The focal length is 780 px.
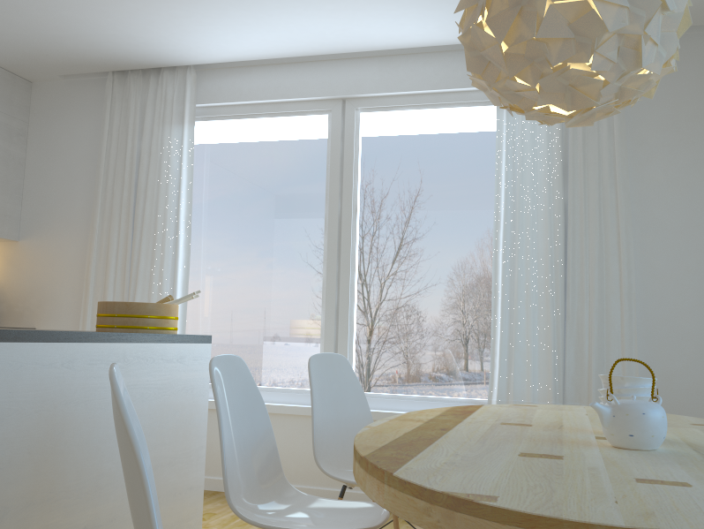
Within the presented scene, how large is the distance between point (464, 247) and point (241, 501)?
9.16ft

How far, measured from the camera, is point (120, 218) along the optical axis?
5.11m

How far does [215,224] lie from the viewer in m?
5.10

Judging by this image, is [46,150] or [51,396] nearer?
[51,396]

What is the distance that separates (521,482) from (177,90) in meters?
4.29

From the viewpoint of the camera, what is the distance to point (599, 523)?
1086 millimetres

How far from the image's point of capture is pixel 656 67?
209 cm

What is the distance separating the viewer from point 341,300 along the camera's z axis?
480cm

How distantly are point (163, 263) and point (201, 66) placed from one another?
4.40 ft

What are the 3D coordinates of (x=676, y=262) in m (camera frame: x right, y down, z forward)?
(1.74, -0.01, 4.28)

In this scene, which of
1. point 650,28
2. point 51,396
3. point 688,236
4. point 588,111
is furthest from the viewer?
point 688,236

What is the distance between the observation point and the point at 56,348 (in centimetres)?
262

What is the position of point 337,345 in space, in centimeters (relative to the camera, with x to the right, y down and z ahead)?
(-9, 50, 483)

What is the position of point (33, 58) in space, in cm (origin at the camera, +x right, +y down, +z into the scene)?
(-209, -135, 499)

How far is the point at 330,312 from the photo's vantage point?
4809 mm

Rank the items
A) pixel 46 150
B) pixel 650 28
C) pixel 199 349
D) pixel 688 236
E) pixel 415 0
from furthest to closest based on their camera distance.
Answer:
pixel 46 150 > pixel 688 236 > pixel 415 0 > pixel 199 349 > pixel 650 28

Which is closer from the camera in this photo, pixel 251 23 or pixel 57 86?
pixel 251 23

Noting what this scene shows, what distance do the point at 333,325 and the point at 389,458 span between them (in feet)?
10.6

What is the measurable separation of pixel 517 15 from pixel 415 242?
2.74 m

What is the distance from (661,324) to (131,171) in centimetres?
336

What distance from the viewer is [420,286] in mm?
4715

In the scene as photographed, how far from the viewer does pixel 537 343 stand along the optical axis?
170 inches

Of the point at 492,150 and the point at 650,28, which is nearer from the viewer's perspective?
the point at 650,28
